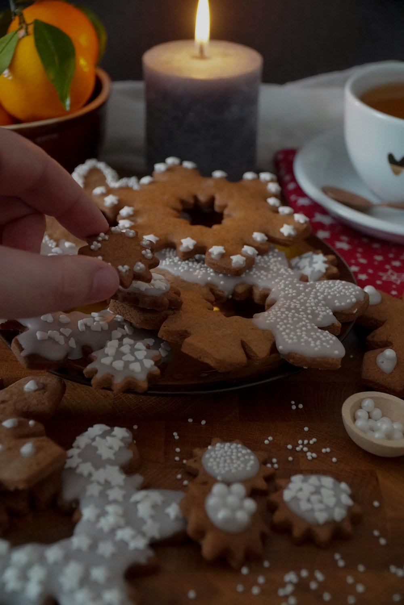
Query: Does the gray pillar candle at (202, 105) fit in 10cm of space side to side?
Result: yes
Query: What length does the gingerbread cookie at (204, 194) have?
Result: ~12.7cm
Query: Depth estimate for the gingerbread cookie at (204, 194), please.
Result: ~49.7cm
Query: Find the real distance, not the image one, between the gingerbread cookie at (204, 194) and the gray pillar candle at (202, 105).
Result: ~7.0cm
